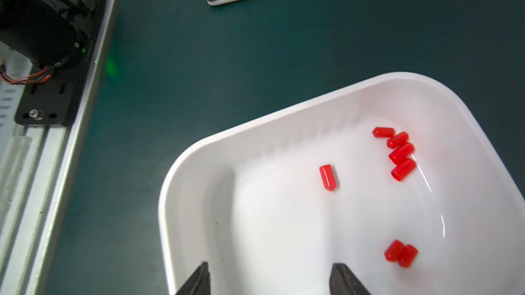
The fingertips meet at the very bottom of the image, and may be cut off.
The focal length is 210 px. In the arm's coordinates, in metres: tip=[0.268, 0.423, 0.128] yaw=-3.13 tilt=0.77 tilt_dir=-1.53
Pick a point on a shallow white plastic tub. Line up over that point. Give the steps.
Shallow white plastic tub: at (249, 213)
Where the gripper would land: (270, 253)
Gap right in the picture: about -0.022 m
Gap up in the picture: about 0.036 m
Picture right, in the arm's axes = (cos(yaw), sin(yaw)) = (cos(-3.13), sin(-3.13)) = (-1.000, -0.012)
Picture up, in the arm's axes = (-sin(yaw), cos(yaw)) = (0.012, -1.000)
Move = gap right * picture right + gap up * picture up = -0.022 * (-1.000, -0.012) + 0.036 * (0.012, -1.000) = (0.022, -0.036) m
Target = tip + move = (0.268, 0.423) + (0.022, -0.036) = (0.290, 0.387) m
Length of the move = sqrt(0.022^2 + (-0.036)^2) = 0.042 m
Lined up before moving (within 0.02 m)? 0.042 >= 0.02, so no
